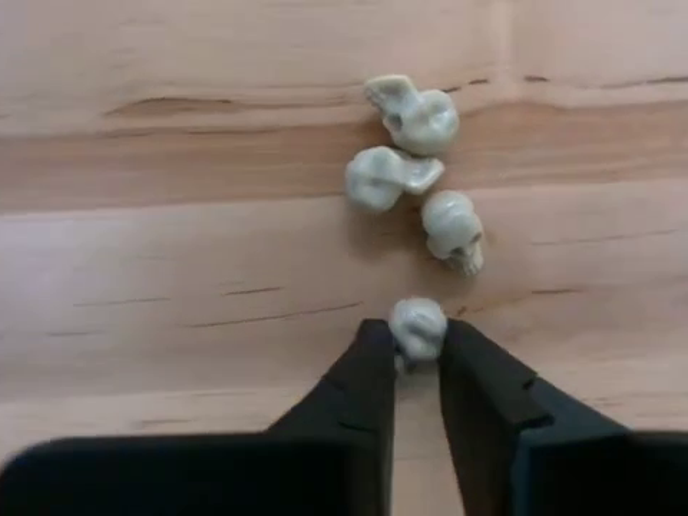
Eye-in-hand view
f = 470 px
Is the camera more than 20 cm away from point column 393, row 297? No.
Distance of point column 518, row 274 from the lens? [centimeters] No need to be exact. 10
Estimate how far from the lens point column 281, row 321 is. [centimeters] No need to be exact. 11
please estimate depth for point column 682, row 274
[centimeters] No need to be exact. 10
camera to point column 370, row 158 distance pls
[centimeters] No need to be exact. 9
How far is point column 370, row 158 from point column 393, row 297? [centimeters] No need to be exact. 3
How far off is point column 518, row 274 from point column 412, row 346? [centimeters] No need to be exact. 3
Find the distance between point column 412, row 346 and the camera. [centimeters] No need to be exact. 10
